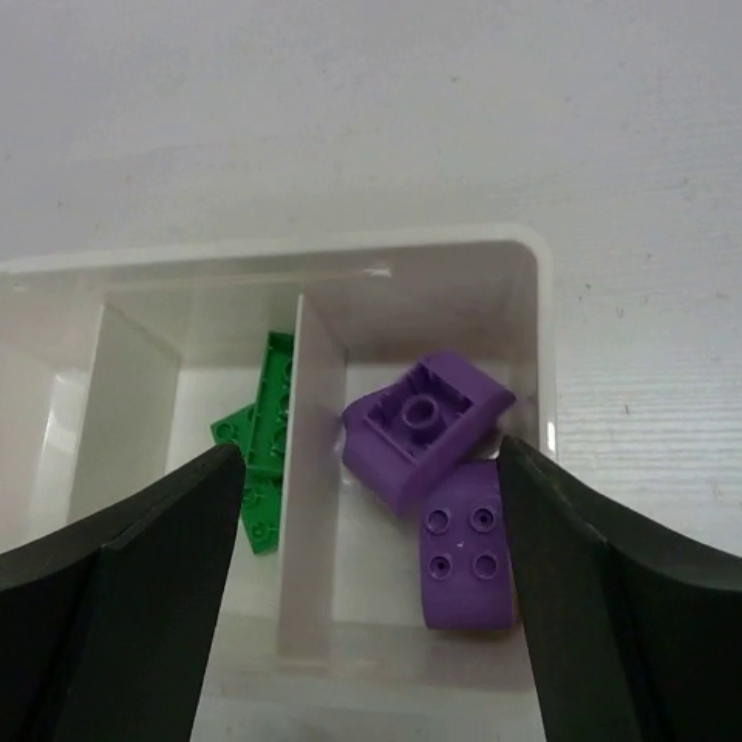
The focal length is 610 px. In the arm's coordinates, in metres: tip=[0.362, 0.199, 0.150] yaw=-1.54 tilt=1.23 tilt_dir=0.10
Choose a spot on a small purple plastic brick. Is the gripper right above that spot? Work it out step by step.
Small purple plastic brick: at (469, 588)
Spot straight below the gripper: (423, 500)
Gap right in the image ≈ 0.015 m
Gap up in the image ≈ -0.030 m
Image right, in the arm's axes = (cos(yaw), sin(yaw)) = (cos(-1.54), sin(-1.54)) = (0.031, -1.000)
Image up, in the arm's axes = (-sin(yaw), cos(yaw)) = (1.000, 0.031)
Move = gap right × image right + gap up × image up = 0.015 × (0.031, -1.000) + (-0.030) × (1.000, 0.031) = (-0.030, -0.016) m
New position = tip + move = (0.362, 0.199) + (-0.030, -0.016) = (0.332, 0.183) m
Distance to move = √((-0.030)² + (-0.016)²) = 0.034 m
Lined up (within 0.02 m)? 0.034 ≥ 0.02, so no
